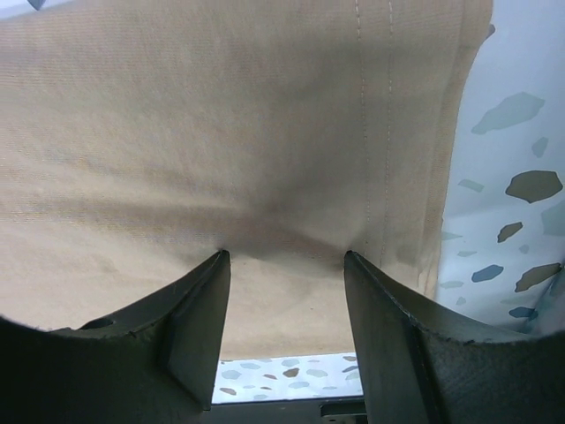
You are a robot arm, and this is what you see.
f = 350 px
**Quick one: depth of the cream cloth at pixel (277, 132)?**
About 11.2 centimetres

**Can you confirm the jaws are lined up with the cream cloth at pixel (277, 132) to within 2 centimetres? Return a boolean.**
False

